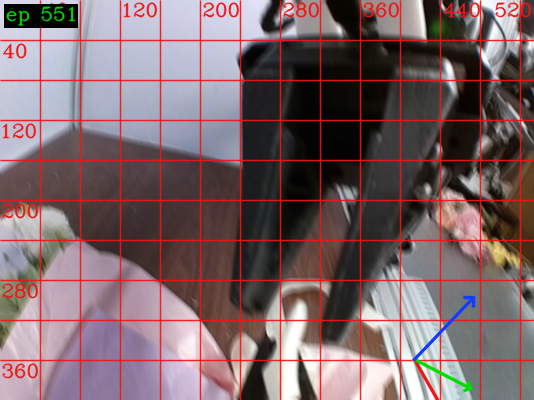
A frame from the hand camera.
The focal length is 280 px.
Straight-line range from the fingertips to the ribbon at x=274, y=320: 234 mm.
